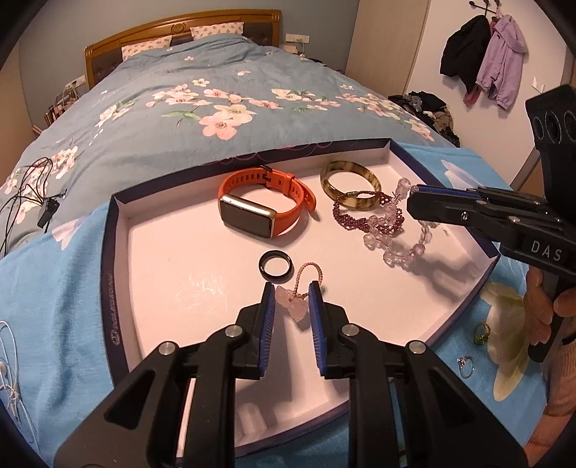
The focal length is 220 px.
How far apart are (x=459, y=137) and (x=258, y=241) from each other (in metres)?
1.757

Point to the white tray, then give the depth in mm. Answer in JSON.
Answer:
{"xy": [107, 252], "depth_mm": 109}

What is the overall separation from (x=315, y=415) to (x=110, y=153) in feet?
1.507

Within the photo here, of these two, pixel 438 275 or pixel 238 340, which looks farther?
pixel 438 275

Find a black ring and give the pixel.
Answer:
[275,264]

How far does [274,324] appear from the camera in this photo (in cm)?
12.4

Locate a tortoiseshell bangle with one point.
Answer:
(349, 183)

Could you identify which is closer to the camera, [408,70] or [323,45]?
[408,70]

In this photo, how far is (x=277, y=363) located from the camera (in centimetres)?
11.0

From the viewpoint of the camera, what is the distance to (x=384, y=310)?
0.135 meters

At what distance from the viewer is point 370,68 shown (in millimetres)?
1661

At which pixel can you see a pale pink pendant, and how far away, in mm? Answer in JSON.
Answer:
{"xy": [293, 306], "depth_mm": 126}

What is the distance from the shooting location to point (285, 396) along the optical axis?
98mm

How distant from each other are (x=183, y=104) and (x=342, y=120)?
38.3cm

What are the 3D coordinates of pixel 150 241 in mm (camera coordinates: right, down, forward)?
(-108, 7, 147)

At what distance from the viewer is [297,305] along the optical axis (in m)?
0.126

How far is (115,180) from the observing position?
26.4 centimetres

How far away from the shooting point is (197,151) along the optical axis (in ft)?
1.061

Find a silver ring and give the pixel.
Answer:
[464,364]

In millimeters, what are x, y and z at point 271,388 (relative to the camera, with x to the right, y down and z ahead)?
(-11, 86, 100)

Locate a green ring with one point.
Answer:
(482, 332)

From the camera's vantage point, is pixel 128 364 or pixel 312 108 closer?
pixel 128 364

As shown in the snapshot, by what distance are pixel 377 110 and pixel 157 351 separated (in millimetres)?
800
